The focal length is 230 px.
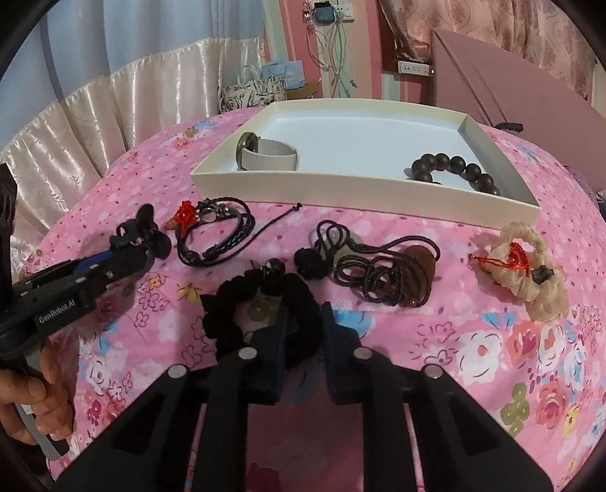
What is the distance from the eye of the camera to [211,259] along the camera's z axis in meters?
0.163

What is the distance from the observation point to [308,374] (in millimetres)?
104

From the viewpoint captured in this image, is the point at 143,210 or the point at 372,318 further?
the point at 143,210

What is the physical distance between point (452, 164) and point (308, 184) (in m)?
0.158

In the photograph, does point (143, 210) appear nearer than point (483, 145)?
Yes

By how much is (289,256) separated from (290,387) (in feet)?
0.281

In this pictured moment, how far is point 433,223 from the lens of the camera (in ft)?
0.532

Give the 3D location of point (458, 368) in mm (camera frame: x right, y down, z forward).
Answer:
(81, 62, 90)

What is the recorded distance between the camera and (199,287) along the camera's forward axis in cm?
14.9

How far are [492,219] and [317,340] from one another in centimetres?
16.2

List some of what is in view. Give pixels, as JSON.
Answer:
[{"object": "pink striped wall", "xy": [291, 34]}]

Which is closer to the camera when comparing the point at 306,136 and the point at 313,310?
the point at 313,310

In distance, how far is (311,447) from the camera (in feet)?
0.253

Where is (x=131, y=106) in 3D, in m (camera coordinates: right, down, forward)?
(-0.440, -0.366, 0.393)

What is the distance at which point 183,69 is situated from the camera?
18.21 inches

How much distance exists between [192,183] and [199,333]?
7.68 inches

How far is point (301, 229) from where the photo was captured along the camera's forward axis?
0.174 m

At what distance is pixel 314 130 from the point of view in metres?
0.303
